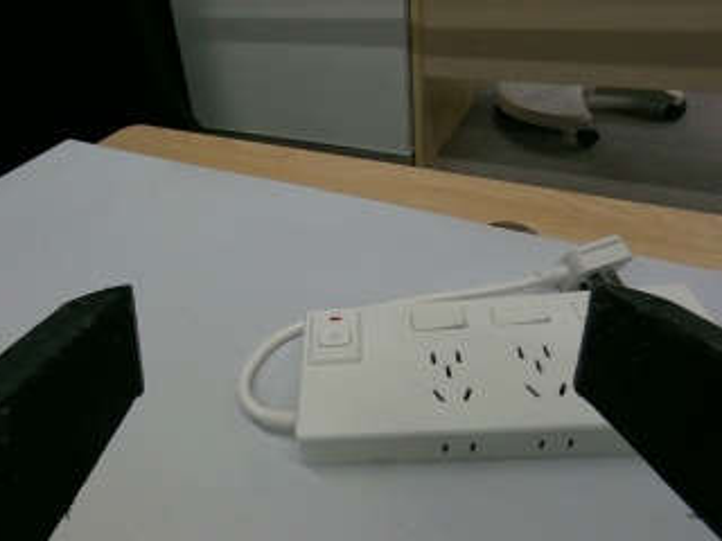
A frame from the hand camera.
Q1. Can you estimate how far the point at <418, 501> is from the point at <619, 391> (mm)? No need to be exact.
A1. Roughly 164 millimetres in a straight line.

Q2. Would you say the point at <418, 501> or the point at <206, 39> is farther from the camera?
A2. the point at <206, 39>

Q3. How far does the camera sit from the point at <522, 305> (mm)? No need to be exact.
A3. It's roughly 283 millimetres from the lens.

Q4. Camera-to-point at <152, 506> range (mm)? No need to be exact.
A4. Looks like 231 millimetres.

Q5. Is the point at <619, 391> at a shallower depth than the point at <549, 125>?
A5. yes

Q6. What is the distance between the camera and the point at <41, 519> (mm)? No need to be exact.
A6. The depth is 59 millimetres.

